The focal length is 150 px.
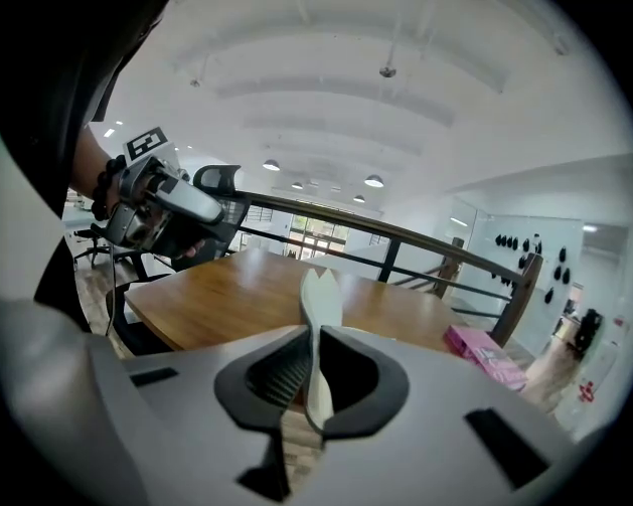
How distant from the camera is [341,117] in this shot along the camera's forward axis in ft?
9.408

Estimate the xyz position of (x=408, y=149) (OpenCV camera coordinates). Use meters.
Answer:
(2.502, -2.814, 3.270)

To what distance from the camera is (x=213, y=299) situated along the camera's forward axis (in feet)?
0.975

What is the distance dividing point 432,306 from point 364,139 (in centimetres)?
450.0

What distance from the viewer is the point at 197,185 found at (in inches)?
27.29

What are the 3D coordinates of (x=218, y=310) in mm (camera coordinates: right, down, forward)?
(-201, 120, 271)

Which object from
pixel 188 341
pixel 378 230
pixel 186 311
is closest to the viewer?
pixel 188 341

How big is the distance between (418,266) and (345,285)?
2.240m

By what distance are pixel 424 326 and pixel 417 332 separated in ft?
0.190

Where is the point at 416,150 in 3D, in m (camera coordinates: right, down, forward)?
(2.703, -2.765, 3.187)

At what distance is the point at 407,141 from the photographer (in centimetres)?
299.8

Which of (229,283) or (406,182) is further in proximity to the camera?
(406,182)

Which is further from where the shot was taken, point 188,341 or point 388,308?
point 388,308

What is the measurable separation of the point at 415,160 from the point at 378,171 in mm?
1421

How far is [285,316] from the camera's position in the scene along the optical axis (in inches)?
12.45

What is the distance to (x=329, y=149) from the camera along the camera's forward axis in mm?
4290

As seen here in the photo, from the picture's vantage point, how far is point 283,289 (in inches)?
17.06

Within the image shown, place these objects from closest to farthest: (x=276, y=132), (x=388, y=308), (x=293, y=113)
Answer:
1. (x=388, y=308)
2. (x=293, y=113)
3. (x=276, y=132)

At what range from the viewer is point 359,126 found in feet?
9.908

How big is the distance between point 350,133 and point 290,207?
4.024m

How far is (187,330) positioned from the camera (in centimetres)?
19.5

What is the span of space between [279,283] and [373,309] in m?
0.303

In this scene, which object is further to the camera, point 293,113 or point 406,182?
point 406,182
